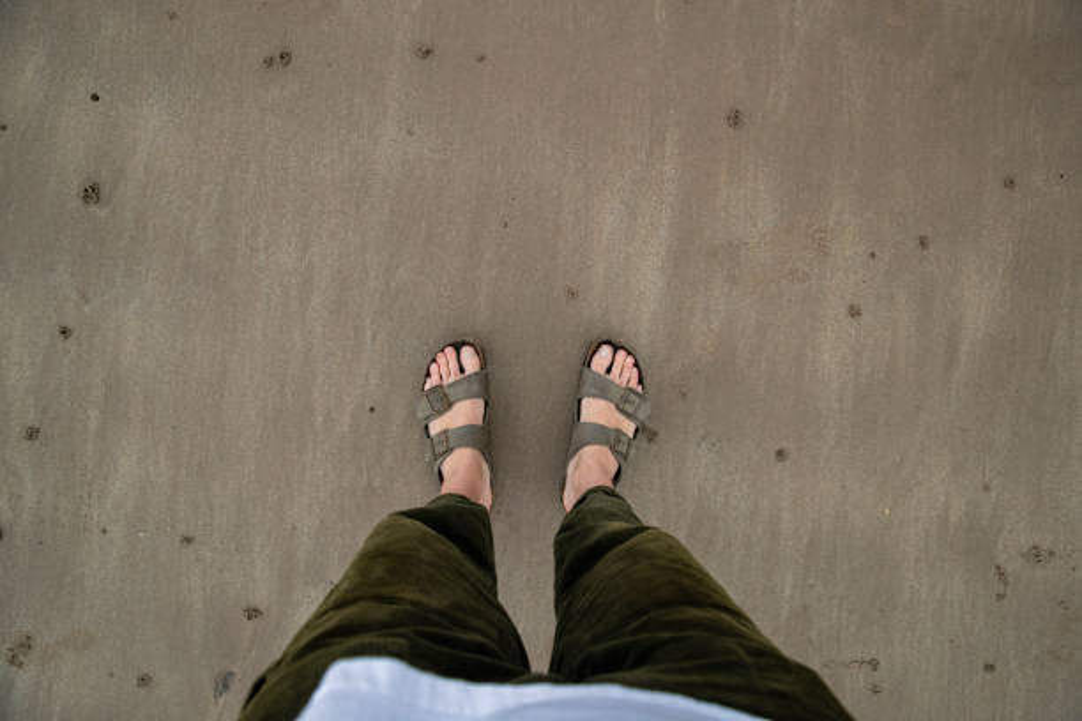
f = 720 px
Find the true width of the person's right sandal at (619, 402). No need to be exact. 0.11 meters.
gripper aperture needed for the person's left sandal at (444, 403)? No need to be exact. 0.11 meters.
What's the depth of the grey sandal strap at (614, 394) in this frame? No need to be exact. 1.12 meters.
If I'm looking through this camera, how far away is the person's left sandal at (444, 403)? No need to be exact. 1.12 meters.
